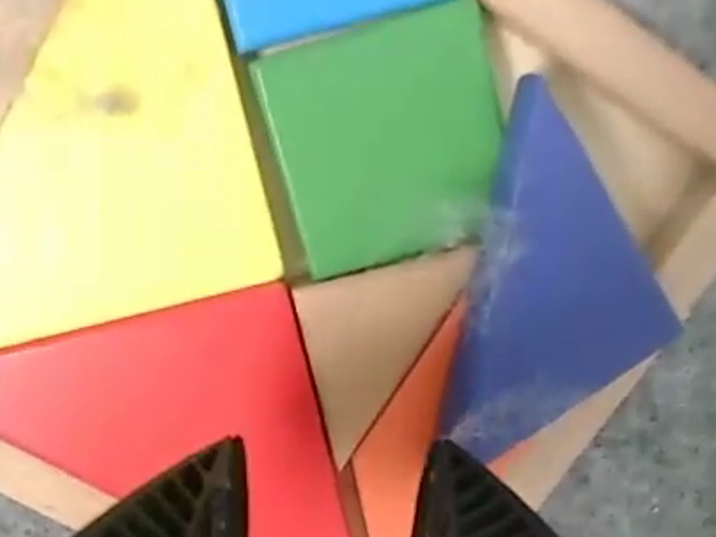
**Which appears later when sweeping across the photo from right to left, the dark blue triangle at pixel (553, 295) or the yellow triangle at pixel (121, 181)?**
The yellow triangle.

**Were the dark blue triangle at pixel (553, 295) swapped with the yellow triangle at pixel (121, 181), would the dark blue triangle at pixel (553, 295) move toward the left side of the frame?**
Yes.

